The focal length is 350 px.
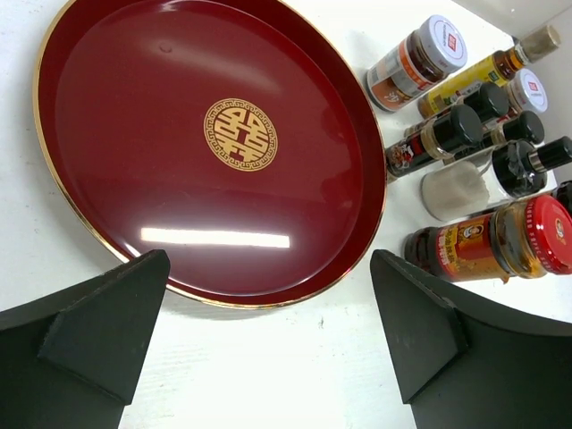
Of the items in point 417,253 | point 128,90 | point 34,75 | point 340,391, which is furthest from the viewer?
point 417,253

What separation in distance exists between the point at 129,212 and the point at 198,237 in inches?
2.06

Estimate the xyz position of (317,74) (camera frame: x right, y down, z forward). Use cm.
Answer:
(4.2, -15.7, 37.6)

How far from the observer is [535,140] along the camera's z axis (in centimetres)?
37.9

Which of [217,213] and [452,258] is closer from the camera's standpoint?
[217,213]

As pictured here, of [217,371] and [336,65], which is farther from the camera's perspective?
[336,65]

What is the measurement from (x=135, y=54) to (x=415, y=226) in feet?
1.074

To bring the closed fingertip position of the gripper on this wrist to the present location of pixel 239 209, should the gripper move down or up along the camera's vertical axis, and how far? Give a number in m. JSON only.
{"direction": "up", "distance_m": 0.025}

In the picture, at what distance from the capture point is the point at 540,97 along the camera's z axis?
0.440 m

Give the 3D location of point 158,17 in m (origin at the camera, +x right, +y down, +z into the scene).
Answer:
(-0.104, -0.174, 0.296)

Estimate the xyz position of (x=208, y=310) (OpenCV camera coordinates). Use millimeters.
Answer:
(-52, 67, 256)

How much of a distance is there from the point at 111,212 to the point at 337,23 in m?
0.354

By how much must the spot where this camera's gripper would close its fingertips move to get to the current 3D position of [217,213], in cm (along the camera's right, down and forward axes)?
(-4.4, -2.2, 12.7)

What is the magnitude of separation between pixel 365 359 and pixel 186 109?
26.8 cm

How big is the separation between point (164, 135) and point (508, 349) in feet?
0.860

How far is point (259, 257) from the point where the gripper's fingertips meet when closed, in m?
0.136

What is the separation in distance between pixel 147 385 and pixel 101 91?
8.27 inches

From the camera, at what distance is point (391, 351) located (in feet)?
0.414

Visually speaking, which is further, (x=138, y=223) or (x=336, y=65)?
(x=336, y=65)

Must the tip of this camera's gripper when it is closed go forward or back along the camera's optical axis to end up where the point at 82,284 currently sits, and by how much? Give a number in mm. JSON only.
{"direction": "back", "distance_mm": 50}

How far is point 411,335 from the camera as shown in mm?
108

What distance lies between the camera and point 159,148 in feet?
0.875

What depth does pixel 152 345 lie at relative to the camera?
0.231 metres

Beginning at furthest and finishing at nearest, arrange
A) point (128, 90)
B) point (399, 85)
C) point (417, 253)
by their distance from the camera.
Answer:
1. point (399, 85)
2. point (417, 253)
3. point (128, 90)

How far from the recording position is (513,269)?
11.27 inches

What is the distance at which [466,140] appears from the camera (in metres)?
0.307

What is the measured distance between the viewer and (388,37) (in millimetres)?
473
